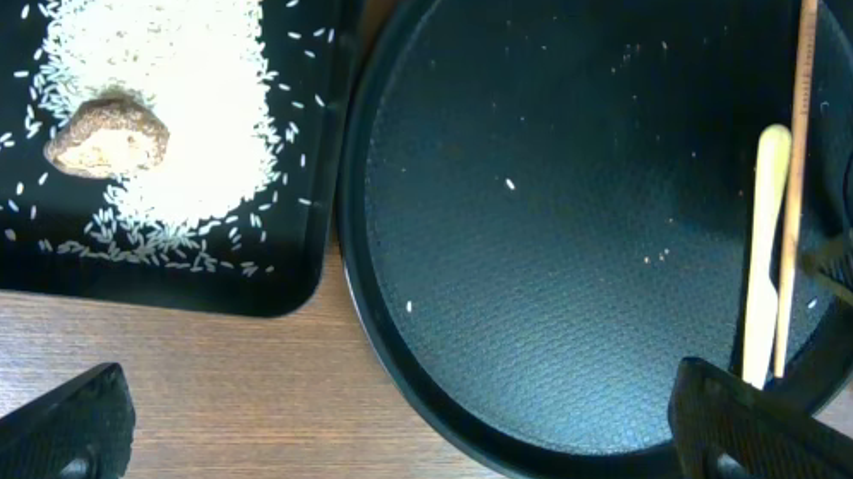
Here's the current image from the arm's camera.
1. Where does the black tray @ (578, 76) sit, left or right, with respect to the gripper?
right
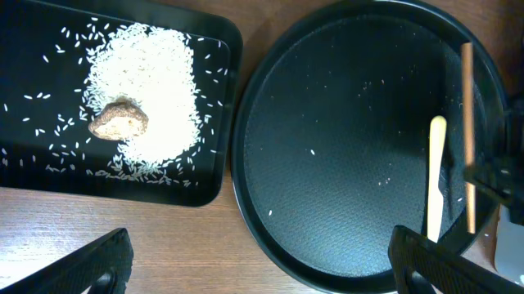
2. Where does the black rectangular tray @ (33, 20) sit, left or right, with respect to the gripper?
left
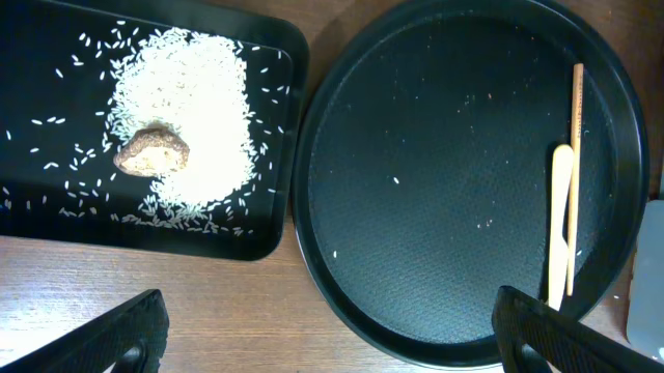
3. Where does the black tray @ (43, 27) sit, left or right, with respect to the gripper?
left
